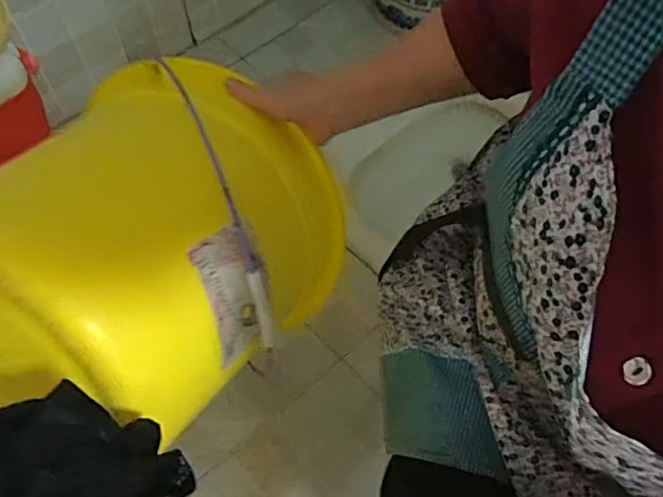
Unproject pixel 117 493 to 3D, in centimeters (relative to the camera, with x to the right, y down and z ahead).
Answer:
(-12.7, 14.7, 31.3)

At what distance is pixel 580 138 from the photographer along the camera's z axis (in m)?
0.24

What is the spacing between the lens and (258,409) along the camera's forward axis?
2.674ft

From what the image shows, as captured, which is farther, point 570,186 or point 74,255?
point 74,255

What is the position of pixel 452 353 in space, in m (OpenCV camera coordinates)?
(0.091, 0.080, 0.409)

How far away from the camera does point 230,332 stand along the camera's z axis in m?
0.51

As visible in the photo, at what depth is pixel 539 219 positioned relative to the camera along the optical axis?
0.26 m

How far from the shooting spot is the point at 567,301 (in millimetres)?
246

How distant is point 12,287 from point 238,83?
1.031 feet

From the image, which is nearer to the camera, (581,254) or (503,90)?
(581,254)

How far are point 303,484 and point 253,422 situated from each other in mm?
117

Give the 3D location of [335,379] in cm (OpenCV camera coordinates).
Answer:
(0.6, 20.8, 84.9)

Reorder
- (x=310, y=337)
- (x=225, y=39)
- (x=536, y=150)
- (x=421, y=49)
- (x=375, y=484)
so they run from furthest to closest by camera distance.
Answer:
(x=225, y=39)
(x=310, y=337)
(x=375, y=484)
(x=421, y=49)
(x=536, y=150)

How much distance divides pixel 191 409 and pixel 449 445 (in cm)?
25.6

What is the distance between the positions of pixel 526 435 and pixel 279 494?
502mm

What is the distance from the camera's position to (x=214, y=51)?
45.58 inches

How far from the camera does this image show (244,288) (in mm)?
511

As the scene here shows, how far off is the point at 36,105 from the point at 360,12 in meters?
0.83

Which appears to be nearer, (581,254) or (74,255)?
(581,254)

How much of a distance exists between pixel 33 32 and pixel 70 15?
67 millimetres

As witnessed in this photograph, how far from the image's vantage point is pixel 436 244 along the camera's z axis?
448 millimetres

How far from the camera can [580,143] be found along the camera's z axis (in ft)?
0.78

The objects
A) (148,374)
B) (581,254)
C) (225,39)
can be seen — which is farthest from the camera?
(225,39)
